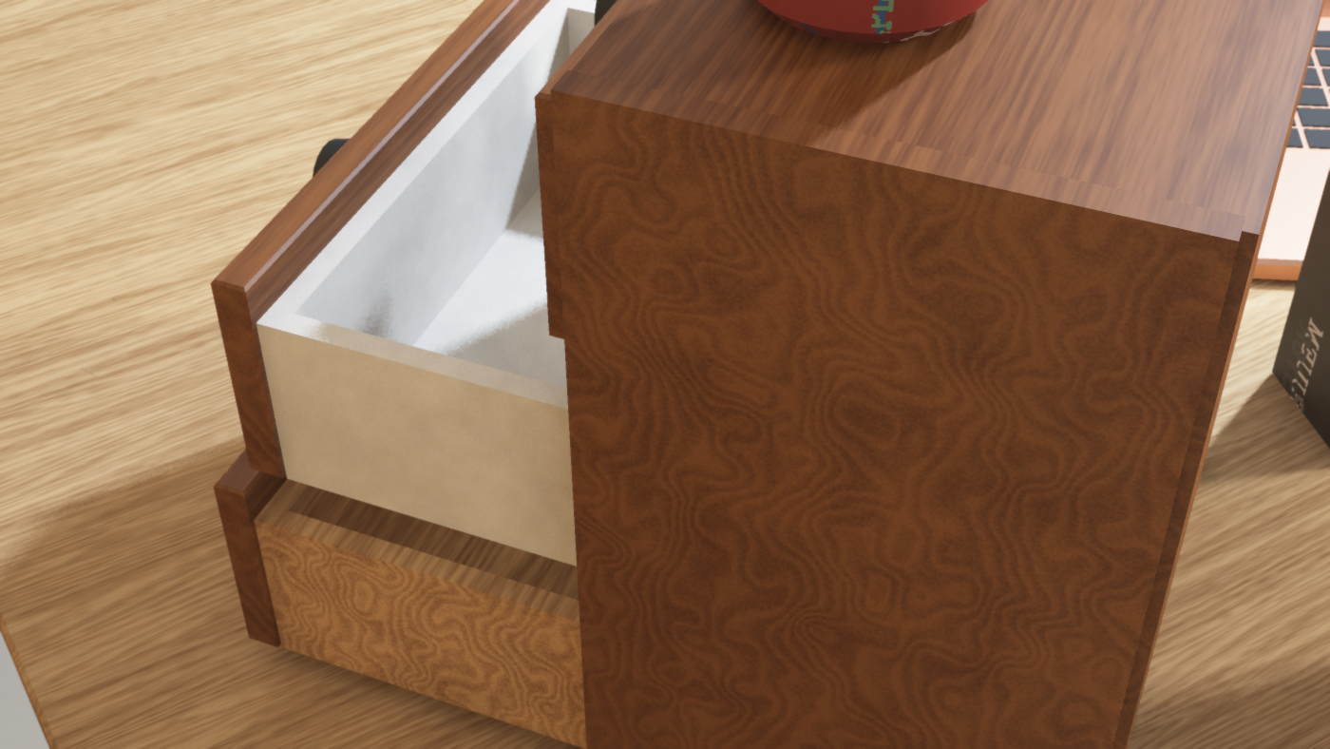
1. Can you tell me which is farther away, the surface at (250, 473) or the surface at (920, 508)?
I'd go with the surface at (250, 473).
2. Can you tell me which is farther away, the surface at (1159, 446) or the surface at (976, 683)?
I'd go with the surface at (976, 683).
3. Can you tell me which is farther away, the surface at (443, 739) or the surface at (845, 196)?
I'd go with the surface at (443, 739).
